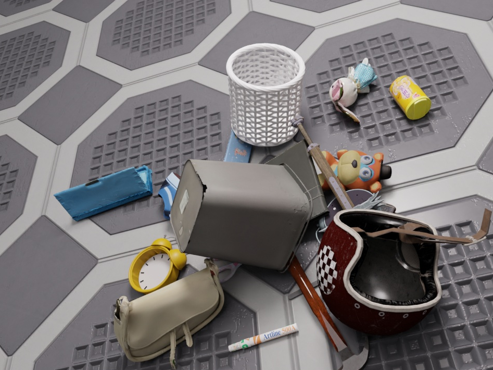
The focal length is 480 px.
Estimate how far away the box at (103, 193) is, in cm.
126.7
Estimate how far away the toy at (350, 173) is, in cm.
110.0
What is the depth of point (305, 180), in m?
1.10
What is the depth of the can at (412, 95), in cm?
119.5
